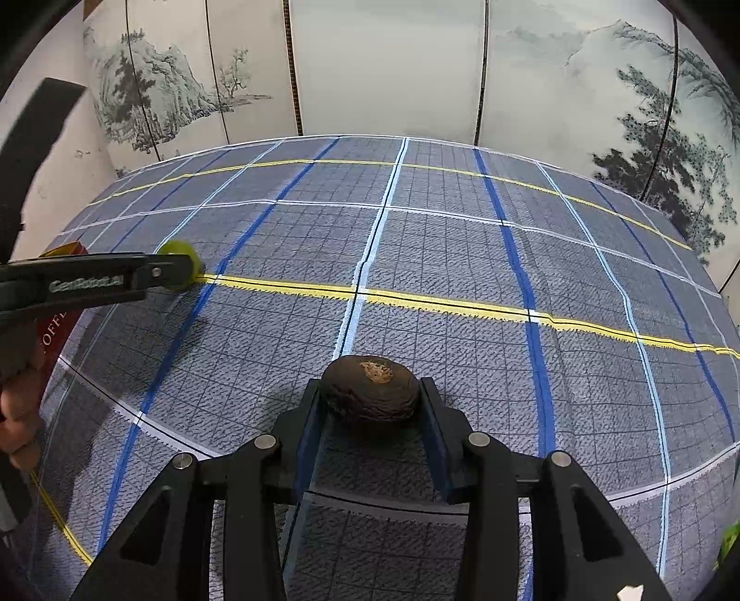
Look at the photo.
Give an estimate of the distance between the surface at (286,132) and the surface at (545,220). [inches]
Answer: 31.8 inches.
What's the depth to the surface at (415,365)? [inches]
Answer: 5.4 inches.
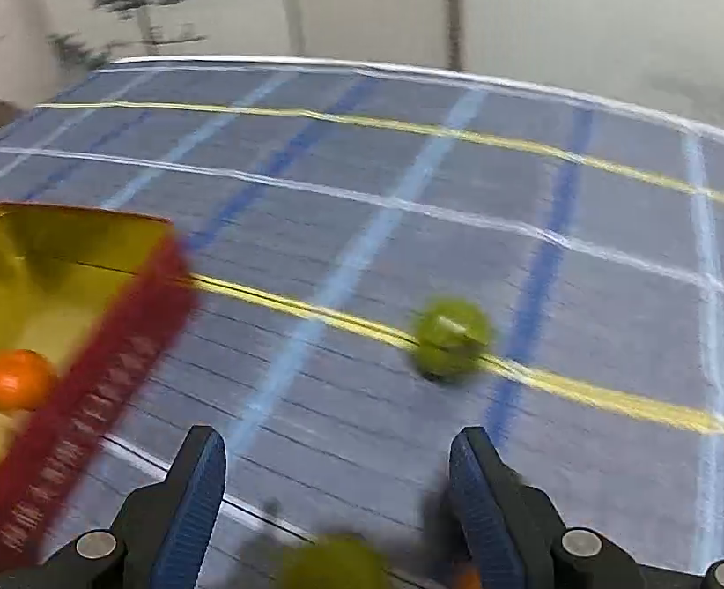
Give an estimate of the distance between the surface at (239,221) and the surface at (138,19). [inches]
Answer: 52.0 inches.
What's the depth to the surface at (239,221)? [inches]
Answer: 13.8 inches.
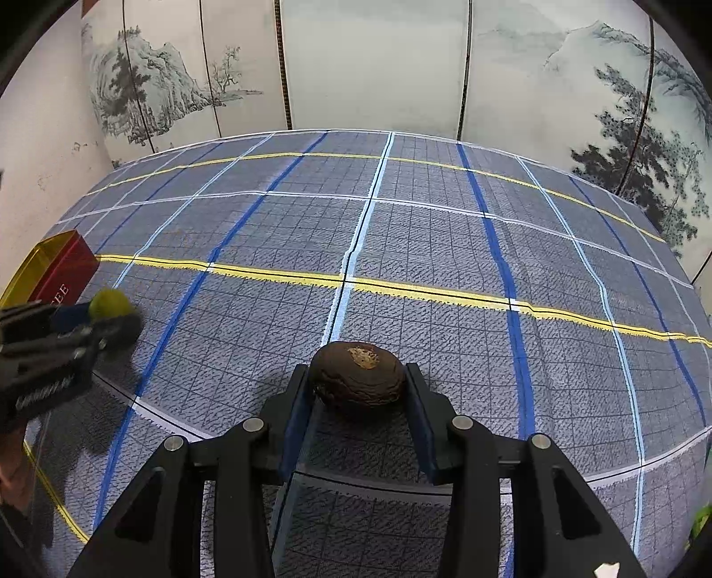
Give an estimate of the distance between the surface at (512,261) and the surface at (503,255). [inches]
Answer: 0.3 inches.
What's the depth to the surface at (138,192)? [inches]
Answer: 12.3 inches.
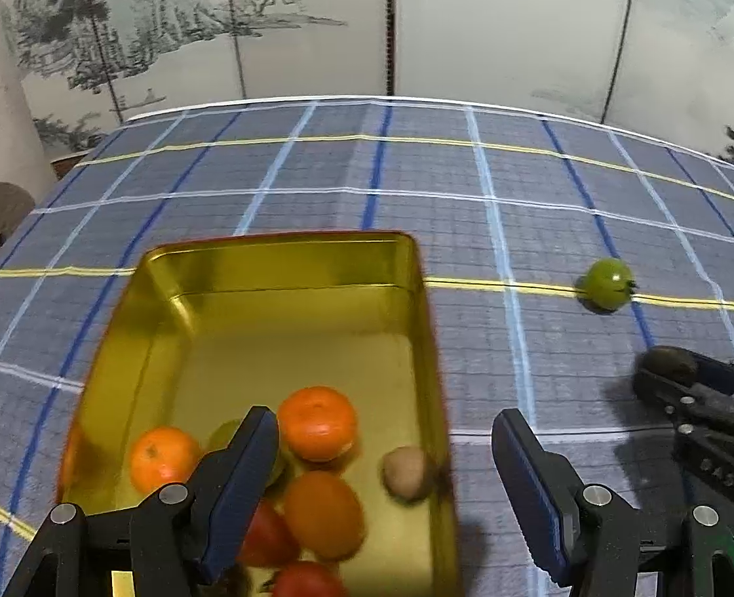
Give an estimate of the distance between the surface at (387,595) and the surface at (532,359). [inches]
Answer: 6.2 inches.
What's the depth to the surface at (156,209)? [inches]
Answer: 13.9 inches.
